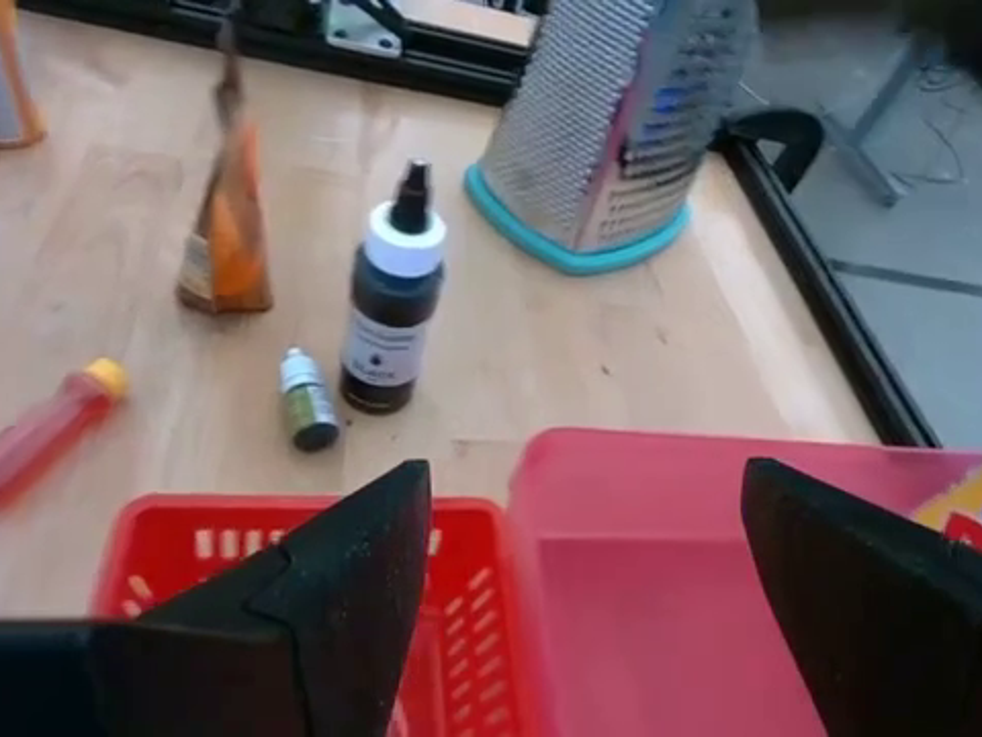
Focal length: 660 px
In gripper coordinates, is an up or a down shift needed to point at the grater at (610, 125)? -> up
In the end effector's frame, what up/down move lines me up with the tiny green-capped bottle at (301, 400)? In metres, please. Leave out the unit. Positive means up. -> -0.050
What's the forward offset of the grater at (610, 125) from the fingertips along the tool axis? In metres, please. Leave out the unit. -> 0.277
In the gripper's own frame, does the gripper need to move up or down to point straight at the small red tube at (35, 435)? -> down
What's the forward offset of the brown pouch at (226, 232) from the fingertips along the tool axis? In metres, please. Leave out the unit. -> 0.173
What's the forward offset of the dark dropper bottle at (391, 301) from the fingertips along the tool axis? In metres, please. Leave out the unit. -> 0.146
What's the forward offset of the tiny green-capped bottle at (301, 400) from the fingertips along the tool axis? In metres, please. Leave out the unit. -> 0.154
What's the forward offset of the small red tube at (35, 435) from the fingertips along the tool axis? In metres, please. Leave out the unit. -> 0.116
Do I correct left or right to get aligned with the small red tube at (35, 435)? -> left
